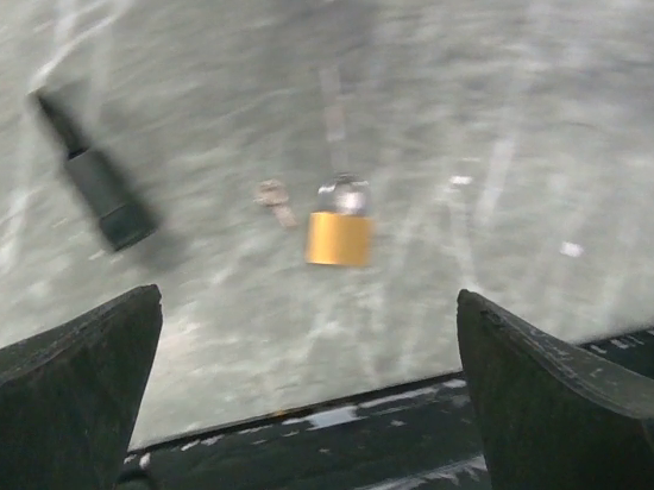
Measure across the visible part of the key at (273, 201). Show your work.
Physical size ≈ 2.6 cm
Edges: (267, 181), (280, 222)
Size in pixels = √((280 − 267)² + (222 − 181)²) = 43 px
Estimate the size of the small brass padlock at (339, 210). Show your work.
Physical size ≈ 5.7 cm
Edges: (339, 175), (339, 265)
Size in pixels = 265 − 175 = 90 px
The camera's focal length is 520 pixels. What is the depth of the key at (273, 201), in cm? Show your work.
Distance from the camera = focal length × physical size / size in pixels = 520 × 2.6 / 43 = 31.4 cm
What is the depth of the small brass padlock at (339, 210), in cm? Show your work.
Distance from the camera = focal length × physical size / size in pixels = 520 × 5.7 / 90 = 32.9 cm
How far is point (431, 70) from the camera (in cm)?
33.3
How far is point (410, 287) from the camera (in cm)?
34.7
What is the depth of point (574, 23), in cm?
35.8
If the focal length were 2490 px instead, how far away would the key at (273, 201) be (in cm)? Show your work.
Distance from the camera = focal length × physical size / size in pixels = 2490 × 2.6 / 43 = 150.6 cm
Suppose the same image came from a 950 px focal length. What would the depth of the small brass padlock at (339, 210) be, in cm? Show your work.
Distance from the camera = focal length × physical size / size in pixels = 950 × 5.7 / 90 = 60.2 cm
